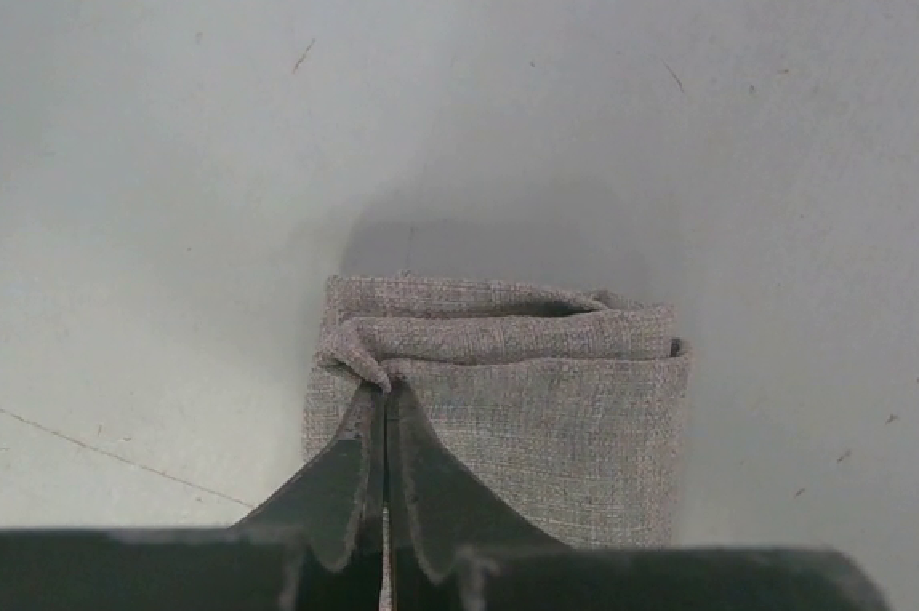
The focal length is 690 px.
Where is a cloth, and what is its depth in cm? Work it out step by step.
Pixel: (545, 368)
Opposite edges: (308, 392), (682, 427)
Apparent size = sqrt((682 - 308)^2 + (427 - 392)^2) = 376 px
Actual size ≈ 9.2 cm
Distance from the camera = focal length * actual size / apparent size = 690 * 9.2 / 376 = 16.9 cm
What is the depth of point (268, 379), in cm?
17.2
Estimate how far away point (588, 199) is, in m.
0.170
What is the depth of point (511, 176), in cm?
16.9
